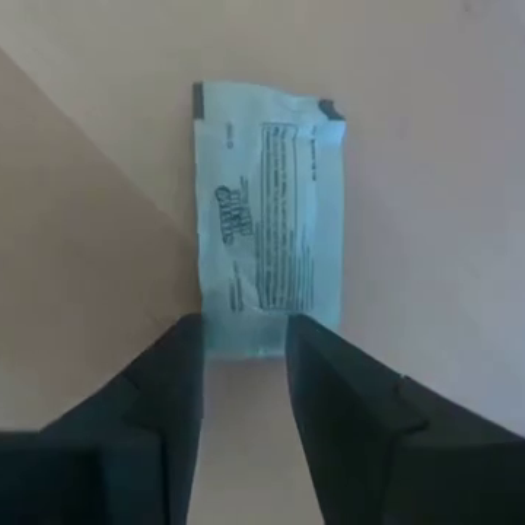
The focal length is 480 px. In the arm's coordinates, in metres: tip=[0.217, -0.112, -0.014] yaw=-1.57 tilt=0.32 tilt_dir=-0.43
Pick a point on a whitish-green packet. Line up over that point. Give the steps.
Whitish-green packet: pixel (267, 219)
Going straight down, the gripper lands at: (246, 342)
Error right in the image ≈ 0.003 m
Error up in the image ≈ 0.028 m
Image right, in the arm's axes = (cos(yaw), sin(yaw)) = (cos(-1.57), sin(-1.57)) = (0.001, -1.000)
Image up, in the arm's axes = (-sin(yaw), cos(yaw)) = (1.000, 0.001)
Move = error right × image right + error up × image up = 0.003 × (0.001, -1.000) + 0.028 × (1.000, 0.001) = (0.028, -0.003) m
Target = tip + move = (0.217, -0.112) + (0.028, -0.003) = (0.245, -0.115) m
Distance to move = √(0.028² + (-0.003)²) = 0.028 m
Lined up to begin with (within 0.02 m)? 0.028 ≥ 0.02, so no
